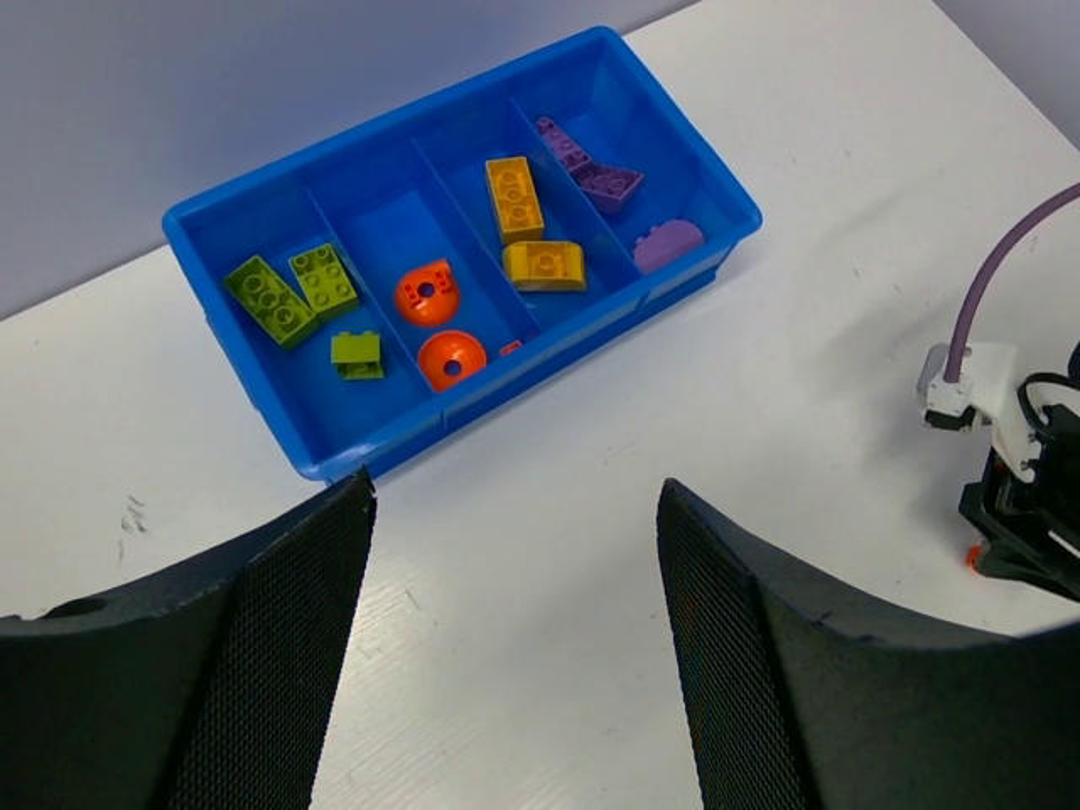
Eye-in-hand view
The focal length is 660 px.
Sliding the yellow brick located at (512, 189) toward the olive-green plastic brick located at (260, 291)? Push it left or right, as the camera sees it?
left
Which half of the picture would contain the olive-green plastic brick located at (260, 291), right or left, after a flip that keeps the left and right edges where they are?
left
